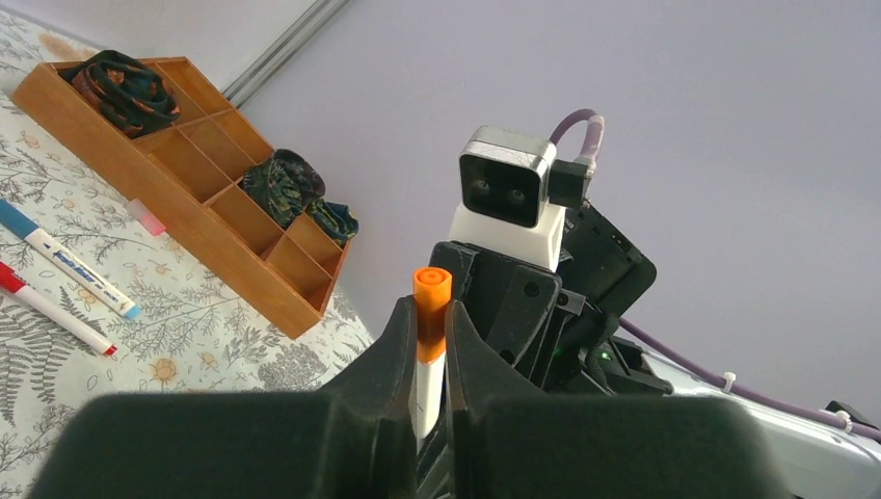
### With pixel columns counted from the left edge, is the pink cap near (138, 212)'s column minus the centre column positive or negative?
Negative

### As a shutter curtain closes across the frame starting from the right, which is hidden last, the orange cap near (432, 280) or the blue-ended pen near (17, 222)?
The blue-ended pen

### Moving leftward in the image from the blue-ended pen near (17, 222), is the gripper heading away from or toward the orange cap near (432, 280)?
Away from

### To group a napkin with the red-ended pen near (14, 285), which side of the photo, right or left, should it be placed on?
Left

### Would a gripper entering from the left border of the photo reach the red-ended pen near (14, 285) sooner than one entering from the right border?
Yes

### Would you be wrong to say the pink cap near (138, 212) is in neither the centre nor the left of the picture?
Yes

